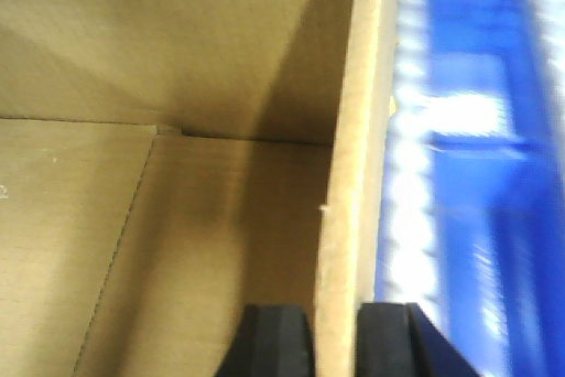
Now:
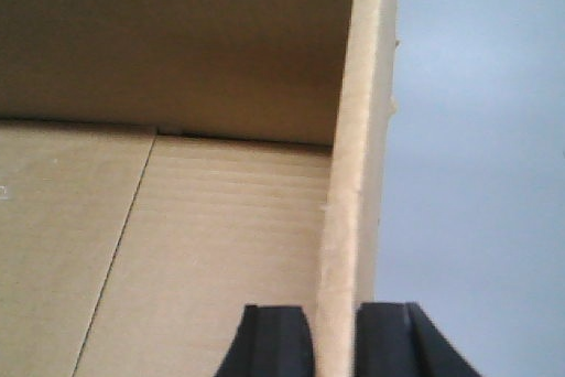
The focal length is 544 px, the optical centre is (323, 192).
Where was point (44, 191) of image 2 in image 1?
[45, 189]
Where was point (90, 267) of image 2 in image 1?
[91, 265]
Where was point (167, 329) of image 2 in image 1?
[168, 327]
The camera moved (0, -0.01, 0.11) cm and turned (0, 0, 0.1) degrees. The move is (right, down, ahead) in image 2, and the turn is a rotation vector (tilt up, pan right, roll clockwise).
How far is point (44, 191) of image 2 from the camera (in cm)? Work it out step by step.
Match in image 1: (45, 189)
Lens distortion: small
Without the rotation = (45, 189) rotated by (0, 0, -0.1) degrees = (45, 189)
Shift in y = 189 - 191 = -2 px, too small to triangulate
Depth ≈ 34.9 cm
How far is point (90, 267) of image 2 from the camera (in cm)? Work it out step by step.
Match in image 1: (91, 265)
Lens distortion: small
Without the rotation = (91, 265) rotated by (0, 0, -0.1) degrees = (91, 265)
Shift in y = 265 - 267 = -2 px, too small to triangulate
Depth ≈ 32.0 cm
